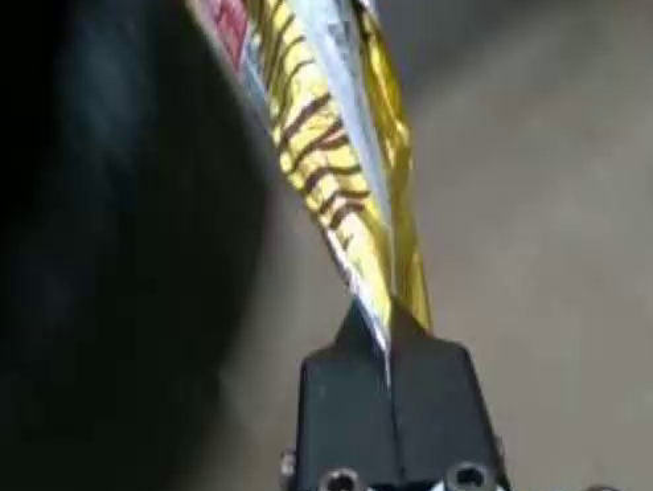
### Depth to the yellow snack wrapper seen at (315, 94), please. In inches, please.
5.4 inches.

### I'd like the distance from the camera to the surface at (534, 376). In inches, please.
21.6 inches.

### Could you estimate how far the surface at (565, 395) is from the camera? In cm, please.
52.5 centimetres.

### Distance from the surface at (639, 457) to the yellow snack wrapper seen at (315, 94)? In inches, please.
16.6 inches.

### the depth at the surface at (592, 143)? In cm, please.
78.5 centimetres.

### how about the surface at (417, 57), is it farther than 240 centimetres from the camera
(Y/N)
N.

